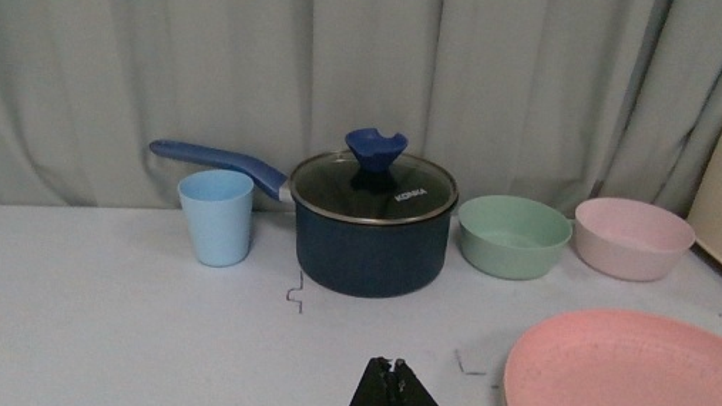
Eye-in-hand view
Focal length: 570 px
A grasp on the green bowl seen at [513, 248] requires a jaw opening of about 114 mm.
To fit around the blue cup seen at [228, 214], the fingers should spread 63 mm.
From the lens, the green bowl seen at [513, 248] is about 563 mm away.
